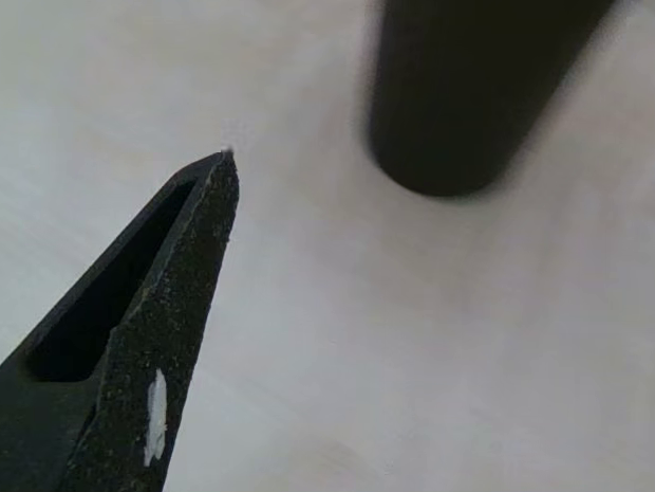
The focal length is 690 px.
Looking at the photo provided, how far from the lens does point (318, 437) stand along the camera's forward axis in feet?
0.64

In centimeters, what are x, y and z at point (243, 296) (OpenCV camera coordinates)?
(-2.5, 1.5, 22.0)

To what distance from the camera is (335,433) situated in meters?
0.20

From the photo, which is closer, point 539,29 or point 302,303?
point 539,29

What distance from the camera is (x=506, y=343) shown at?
0.718 feet

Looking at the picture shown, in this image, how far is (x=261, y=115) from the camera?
0.26m

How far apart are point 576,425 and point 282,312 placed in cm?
9.7

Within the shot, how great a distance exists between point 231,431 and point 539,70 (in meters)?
0.13

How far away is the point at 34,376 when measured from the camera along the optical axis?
0.09 meters

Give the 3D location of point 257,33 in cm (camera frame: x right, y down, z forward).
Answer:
(-2.9, -9.0, 29.0)

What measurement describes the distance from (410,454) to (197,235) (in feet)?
0.37

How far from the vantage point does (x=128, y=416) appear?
3.49 inches

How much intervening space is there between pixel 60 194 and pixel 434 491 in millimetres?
150

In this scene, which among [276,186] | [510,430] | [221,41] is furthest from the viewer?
[221,41]

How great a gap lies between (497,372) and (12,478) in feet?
0.54

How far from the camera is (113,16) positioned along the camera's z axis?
0.942 feet

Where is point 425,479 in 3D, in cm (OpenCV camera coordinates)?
(2.8, 6.5, 19.2)

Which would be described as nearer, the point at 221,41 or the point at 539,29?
the point at 539,29

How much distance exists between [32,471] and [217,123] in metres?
0.20

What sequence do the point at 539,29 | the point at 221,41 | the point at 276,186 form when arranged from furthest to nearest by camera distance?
the point at 221,41
the point at 276,186
the point at 539,29

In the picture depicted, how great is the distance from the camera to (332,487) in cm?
18.9

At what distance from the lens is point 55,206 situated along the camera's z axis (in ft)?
0.76
